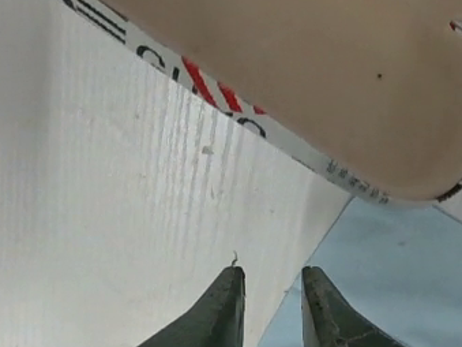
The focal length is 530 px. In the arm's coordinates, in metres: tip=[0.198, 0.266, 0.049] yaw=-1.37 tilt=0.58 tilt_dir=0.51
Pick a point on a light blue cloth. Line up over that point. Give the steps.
Light blue cloth: pixel (435, 283)
Where the gripper would land: (297, 224)
Offset right in the picture ≈ 0.049 m
Offset up in the picture ≈ -0.019 m
Picture right, in the arm's axes = (cos(yaw), sin(yaw)) = (cos(-1.37), sin(-1.37)) = (0.199, -0.980)
Picture up, in the arm's axes = (-sin(yaw), cos(yaw)) = (0.980, 0.199)
Move = offset right × picture right + offset up × picture up = 0.049 × (0.199, -0.980) + (-0.019) × (0.980, 0.199) = (-0.009, -0.052) m
Goal = tip + move = (0.198, 0.266) + (-0.009, -0.052) = (0.189, 0.214) m
Length of the move = √((-0.009)² + (-0.052)²) = 0.053 m
Lined up already (within 0.02 m)? 0.053 ≥ 0.02, so no
